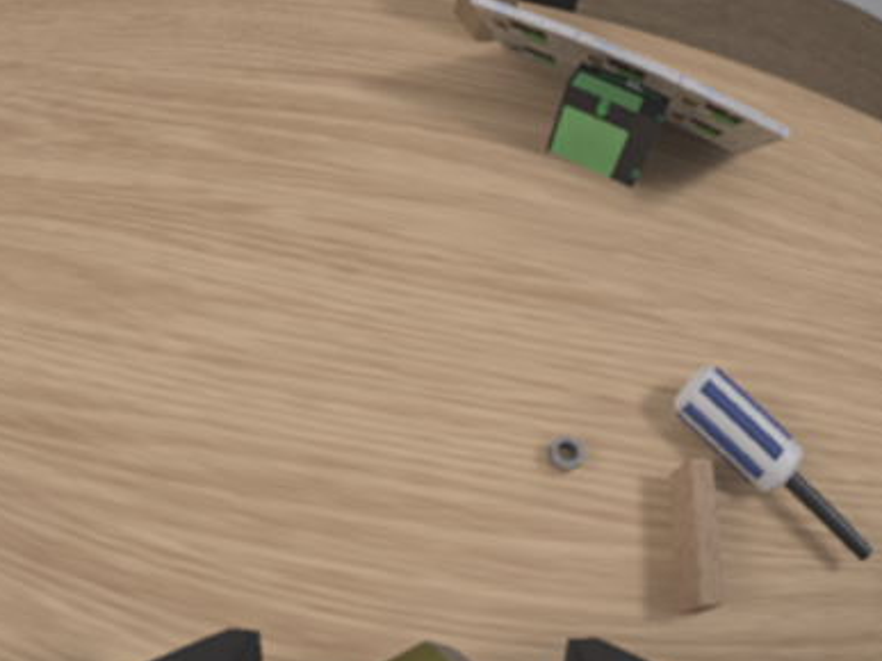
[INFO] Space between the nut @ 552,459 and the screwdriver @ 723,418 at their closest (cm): 4.7 centimeters
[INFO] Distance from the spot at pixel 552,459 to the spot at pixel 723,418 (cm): 7.4 centimeters
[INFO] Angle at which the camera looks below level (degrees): 55°
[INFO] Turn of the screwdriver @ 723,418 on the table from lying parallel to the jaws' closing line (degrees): 45°
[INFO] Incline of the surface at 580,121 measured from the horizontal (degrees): 90°
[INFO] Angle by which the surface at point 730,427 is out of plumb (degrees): 38°
